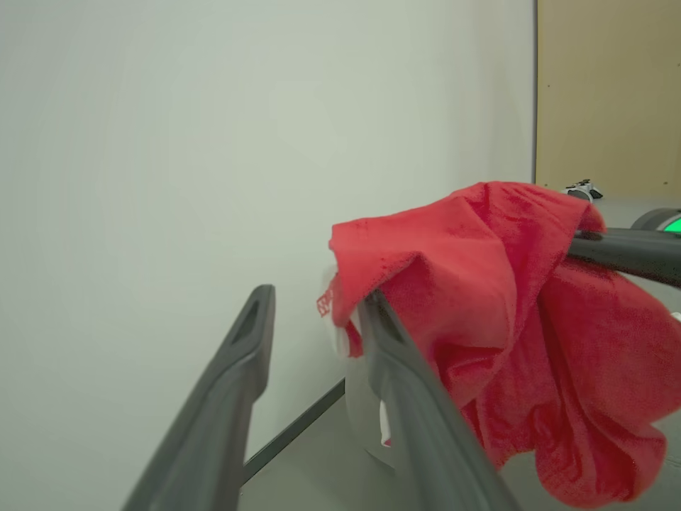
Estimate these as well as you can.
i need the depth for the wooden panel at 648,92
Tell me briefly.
That's 1626 mm.
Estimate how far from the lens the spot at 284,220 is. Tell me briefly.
I'd say 820 mm.
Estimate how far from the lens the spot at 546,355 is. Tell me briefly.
Somewhere near 217 mm.
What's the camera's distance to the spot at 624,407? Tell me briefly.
The camera is 192 mm from the spot at 624,407.
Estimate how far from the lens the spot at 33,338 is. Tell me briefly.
I'd say 503 mm.
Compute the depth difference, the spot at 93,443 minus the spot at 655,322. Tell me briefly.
The spot at 93,443 is 393 mm farther back.
